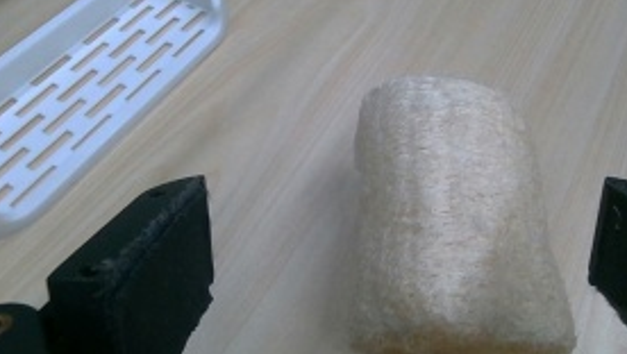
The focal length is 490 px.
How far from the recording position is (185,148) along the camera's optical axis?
21.9 cm

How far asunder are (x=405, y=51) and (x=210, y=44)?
96 millimetres

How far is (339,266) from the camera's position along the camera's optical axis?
187 mm

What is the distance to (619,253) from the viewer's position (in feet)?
0.278

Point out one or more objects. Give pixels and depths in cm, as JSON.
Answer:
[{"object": "beige loofah roll", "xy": [455, 225], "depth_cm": 12.6}, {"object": "white slotted rack", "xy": [48, 114], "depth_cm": 23.2}]

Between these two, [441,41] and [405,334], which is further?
[441,41]

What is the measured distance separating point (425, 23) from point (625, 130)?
0.361ft

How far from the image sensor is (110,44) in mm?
253

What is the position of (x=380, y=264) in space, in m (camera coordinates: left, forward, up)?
(-0.018, 0.132, -0.024)

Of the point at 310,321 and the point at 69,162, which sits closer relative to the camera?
the point at 310,321

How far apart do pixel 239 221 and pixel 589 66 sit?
0.183m

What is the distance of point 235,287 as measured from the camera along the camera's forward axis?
7.29 inches

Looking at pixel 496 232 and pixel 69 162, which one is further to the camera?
pixel 69 162

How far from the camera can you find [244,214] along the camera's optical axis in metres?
0.201

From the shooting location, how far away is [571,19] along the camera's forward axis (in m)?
0.250

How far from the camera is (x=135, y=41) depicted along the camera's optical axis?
0.254 metres

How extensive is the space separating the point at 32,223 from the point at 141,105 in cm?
6.5

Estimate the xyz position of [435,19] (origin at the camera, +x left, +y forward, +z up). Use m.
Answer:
(-0.064, 0.254, 0.083)
